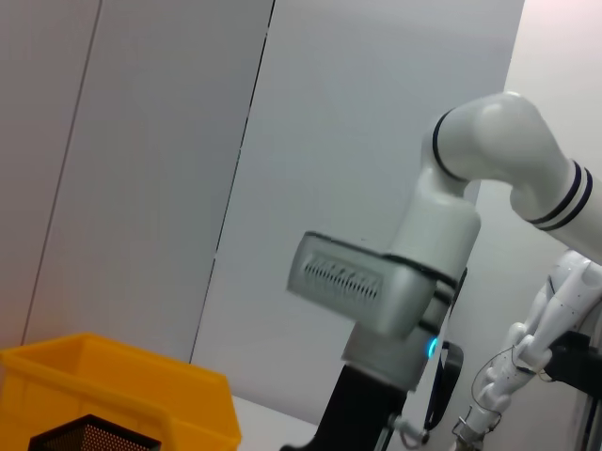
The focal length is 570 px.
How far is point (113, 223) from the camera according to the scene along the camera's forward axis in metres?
0.72

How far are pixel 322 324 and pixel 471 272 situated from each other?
1722 mm

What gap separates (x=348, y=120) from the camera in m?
0.96

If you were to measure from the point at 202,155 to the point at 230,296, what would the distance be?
0.853ft

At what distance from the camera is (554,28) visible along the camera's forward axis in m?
2.37

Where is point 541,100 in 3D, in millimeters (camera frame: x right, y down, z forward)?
(1009, -525, 2367)

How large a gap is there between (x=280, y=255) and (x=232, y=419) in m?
0.39

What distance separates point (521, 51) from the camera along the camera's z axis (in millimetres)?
2393

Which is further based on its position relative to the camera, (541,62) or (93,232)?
(541,62)

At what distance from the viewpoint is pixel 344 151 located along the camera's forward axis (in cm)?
96.1

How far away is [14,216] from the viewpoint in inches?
22.41

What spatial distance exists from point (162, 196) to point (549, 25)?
2138 millimetres

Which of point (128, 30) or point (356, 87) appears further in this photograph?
point (356, 87)

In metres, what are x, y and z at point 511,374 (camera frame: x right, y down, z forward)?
(0.713, 0.484, 1.904)

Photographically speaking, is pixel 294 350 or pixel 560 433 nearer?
pixel 294 350

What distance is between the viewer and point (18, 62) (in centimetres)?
53.3

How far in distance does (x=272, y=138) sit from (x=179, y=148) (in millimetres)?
218

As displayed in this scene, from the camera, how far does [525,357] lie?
75.09 inches

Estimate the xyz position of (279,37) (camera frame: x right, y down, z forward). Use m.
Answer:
(-0.026, -0.331, 0.997)

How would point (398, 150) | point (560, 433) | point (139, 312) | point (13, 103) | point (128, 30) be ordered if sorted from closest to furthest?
point (13, 103) < point (128, 30) < point (139, 312) < point (398, 150) < point (560, 433)

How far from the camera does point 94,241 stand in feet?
2.27

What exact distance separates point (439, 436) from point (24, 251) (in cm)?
230.1

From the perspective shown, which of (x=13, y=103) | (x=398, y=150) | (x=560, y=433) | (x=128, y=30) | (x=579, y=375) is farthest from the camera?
(x=560, y=433)
